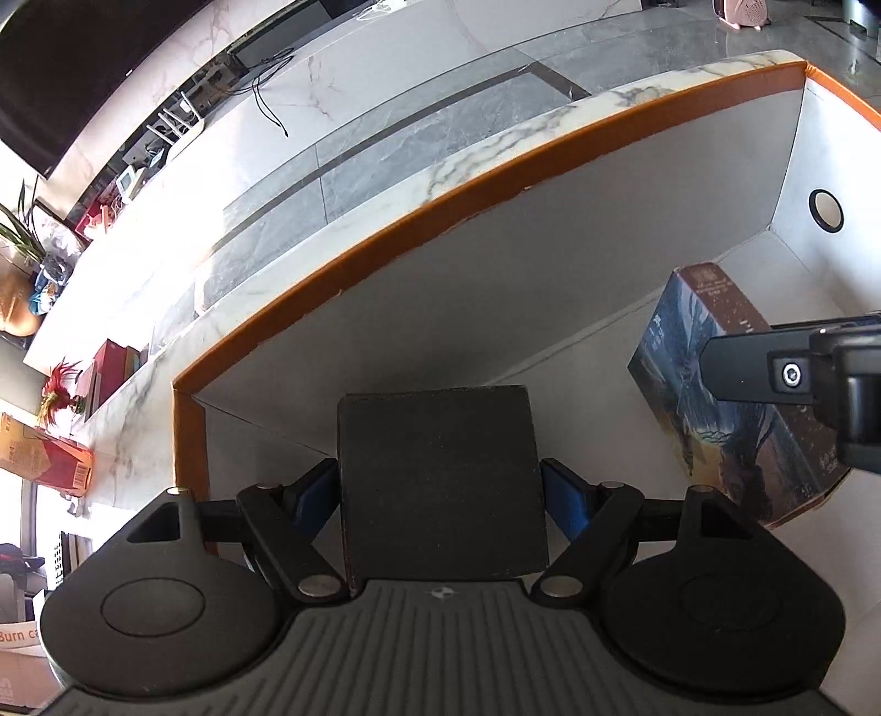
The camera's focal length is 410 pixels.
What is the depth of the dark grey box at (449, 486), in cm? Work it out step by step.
True span ≈ 6.3 cm
Endpoints: (341, 495), (541, 479)
Apparent span = √((541 − 341)² + (495 − 479)²) = 201 px
Depth = focal length × true span / apparent span = 410 × 6.3 / 201 = 12.9 cm
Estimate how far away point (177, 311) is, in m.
1.227
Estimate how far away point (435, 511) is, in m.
0.119
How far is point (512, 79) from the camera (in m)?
1.036
